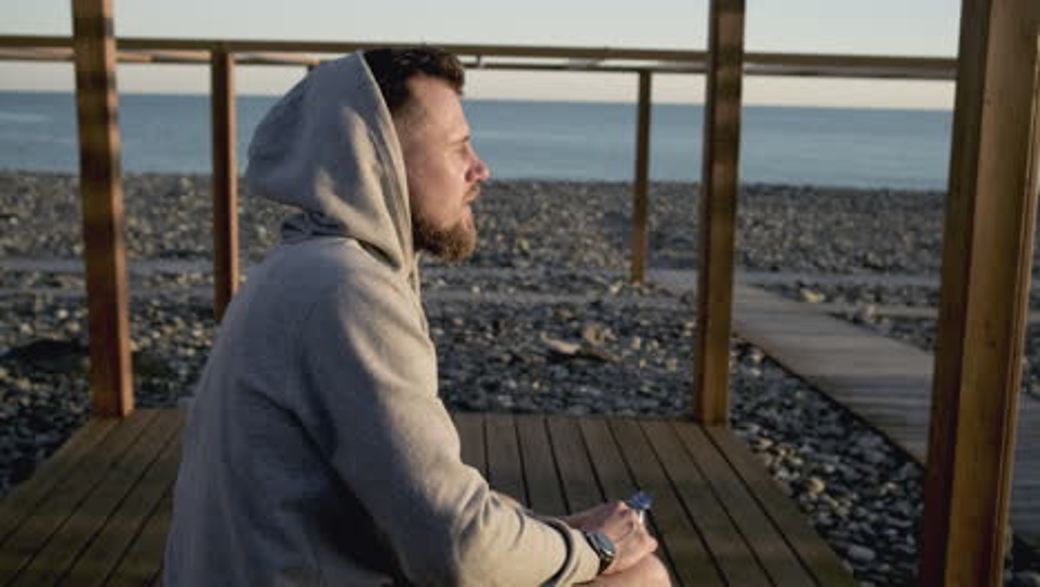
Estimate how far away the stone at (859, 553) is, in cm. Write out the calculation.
Edge pixels: (846, 551), (876, 554)
Real size ≈ 10.3 cm
Apparent size = √((876 - 846)² + (554 - 551)²) = 30 px
Focal length ≈ 1160 px
Distance from the camera = focal length · real size / apparent size = 1160 · 10.3 / 30 = 398.3 cm
